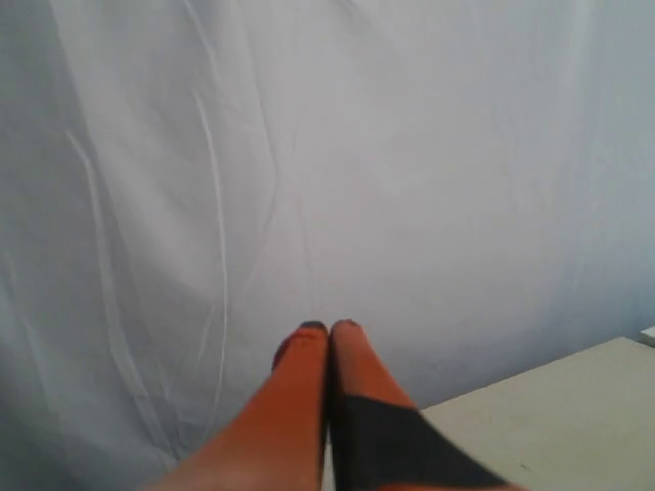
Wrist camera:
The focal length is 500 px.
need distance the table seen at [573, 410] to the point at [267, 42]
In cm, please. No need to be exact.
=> 70
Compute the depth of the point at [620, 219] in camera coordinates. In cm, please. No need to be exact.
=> 101
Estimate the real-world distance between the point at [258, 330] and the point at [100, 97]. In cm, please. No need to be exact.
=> 41
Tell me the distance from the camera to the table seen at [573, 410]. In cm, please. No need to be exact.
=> 75
